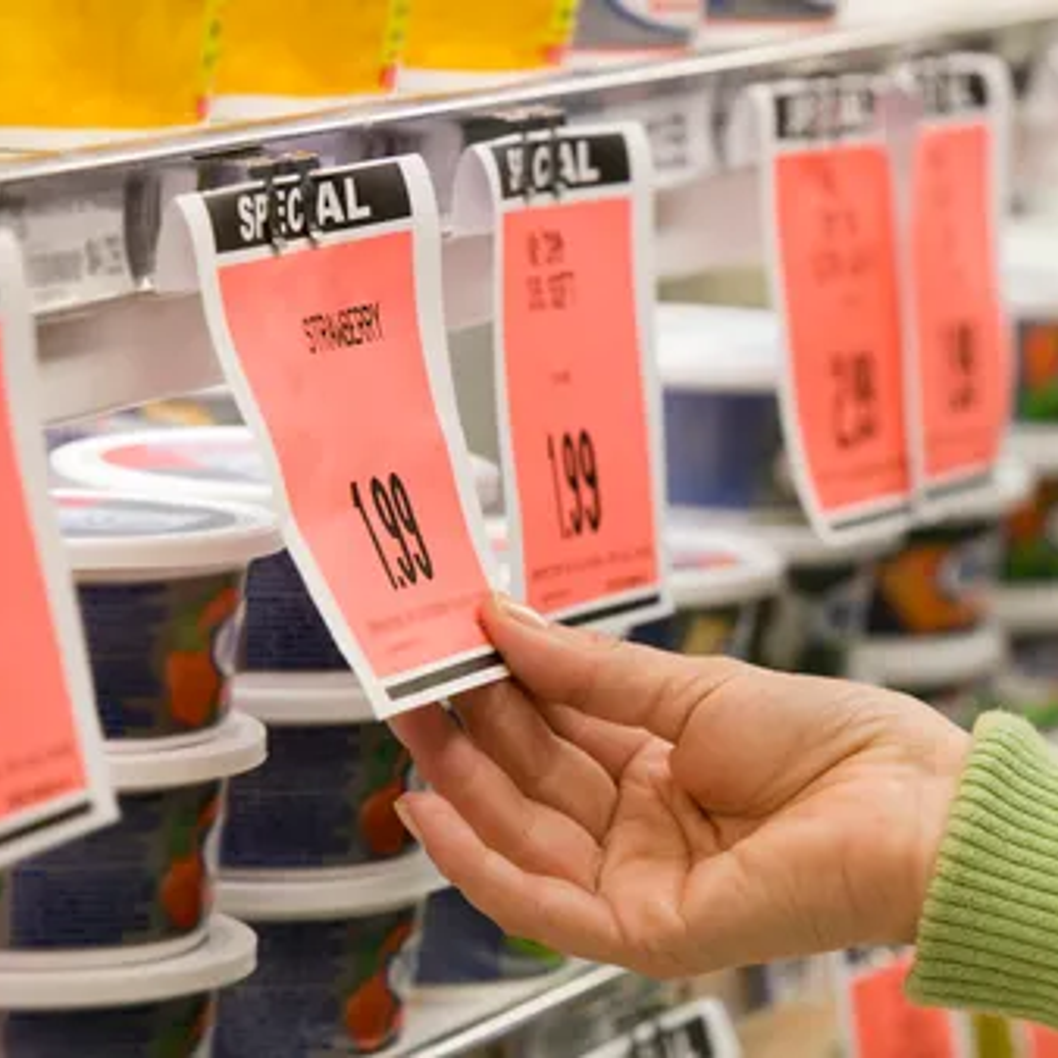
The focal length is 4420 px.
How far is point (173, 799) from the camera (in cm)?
147.4
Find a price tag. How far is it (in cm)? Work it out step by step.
Location: (355, 408)
Edges: (286, 176), (436, 696)
Size in pixels = sqrt((436 - 286)^2 + (696 - 176)^2) = 541 px
Physical size ≈ 17.0 cm
Distance = focal length * physical size / size in pixels = 4420 * 17.0 / 541 = 138.9 cm
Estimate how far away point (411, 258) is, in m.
1.414
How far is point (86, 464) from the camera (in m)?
1.535
